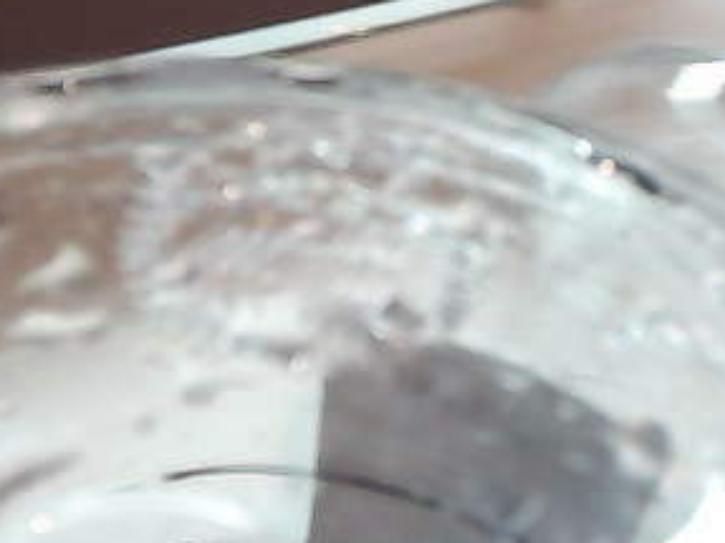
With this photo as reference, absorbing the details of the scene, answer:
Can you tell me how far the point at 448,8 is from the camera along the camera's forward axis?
20.28 inches

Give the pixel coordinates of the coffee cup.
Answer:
(299, 534)

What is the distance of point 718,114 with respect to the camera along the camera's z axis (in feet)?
1.61

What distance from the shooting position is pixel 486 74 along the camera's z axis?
486 mm

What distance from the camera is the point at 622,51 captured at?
0.51m

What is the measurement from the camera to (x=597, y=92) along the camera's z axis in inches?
19.21
